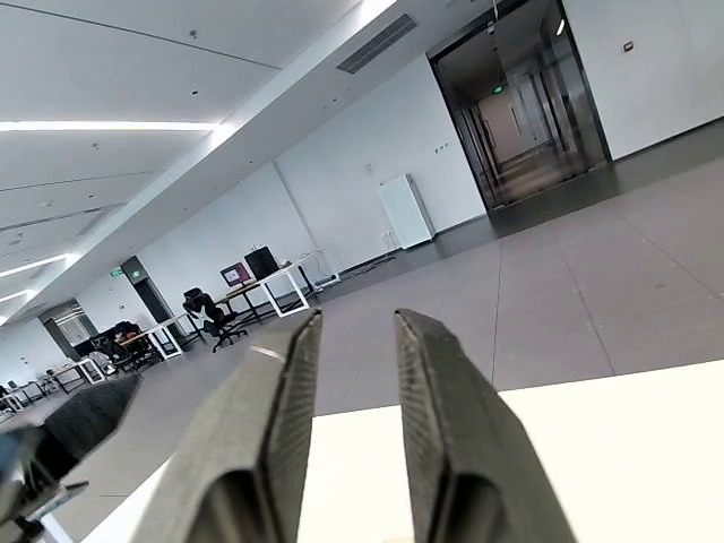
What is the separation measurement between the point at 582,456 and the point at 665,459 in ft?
0.219

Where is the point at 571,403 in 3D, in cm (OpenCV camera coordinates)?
(25.2, 13.1, 41.0)

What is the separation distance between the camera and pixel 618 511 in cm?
28.5

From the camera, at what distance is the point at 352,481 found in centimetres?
46.0

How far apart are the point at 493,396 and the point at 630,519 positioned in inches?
13.06

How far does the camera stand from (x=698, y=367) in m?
0.370

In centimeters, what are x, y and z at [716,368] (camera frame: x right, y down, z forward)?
(37.7, 7.9, 35.8)

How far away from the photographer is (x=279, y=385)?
0.206 feet

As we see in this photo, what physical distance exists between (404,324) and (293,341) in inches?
1.06

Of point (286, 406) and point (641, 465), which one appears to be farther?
point (641, 465)

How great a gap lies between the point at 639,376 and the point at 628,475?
14.0 centimetres

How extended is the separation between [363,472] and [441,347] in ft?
1.497

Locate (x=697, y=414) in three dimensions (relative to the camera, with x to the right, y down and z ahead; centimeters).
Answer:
(32.4, 11.7, 32.6)

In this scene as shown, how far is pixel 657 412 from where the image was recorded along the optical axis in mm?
349

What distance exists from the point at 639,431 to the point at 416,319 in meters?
0.390

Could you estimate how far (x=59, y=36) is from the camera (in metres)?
2.012

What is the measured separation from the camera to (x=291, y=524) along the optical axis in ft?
0.212

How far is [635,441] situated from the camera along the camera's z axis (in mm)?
333

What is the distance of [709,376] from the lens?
35.4 centimetres
